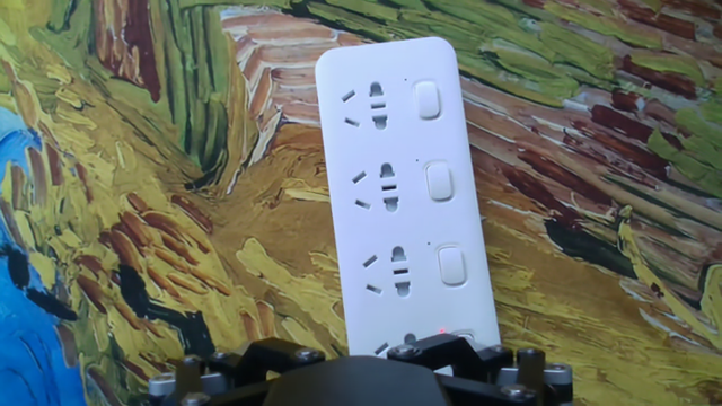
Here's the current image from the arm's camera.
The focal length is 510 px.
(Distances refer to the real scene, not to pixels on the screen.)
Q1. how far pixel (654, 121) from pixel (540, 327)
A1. 132mm

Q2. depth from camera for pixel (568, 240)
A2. 276mm

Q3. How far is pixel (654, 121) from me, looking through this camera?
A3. 286mm

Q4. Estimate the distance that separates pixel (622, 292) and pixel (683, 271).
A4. 36mm

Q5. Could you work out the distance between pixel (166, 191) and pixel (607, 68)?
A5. 254mm

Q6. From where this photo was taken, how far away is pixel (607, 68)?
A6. 288mm

